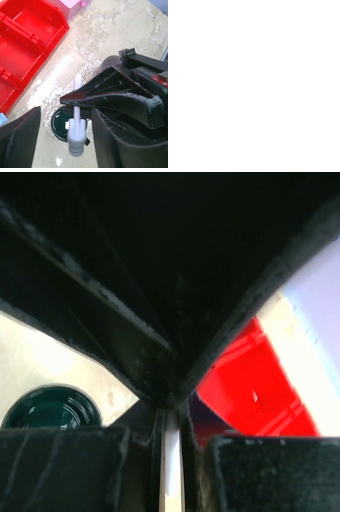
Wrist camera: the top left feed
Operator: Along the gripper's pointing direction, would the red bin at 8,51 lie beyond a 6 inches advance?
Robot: Yes
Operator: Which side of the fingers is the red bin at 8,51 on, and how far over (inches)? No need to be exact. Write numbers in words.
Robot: Left seven inches
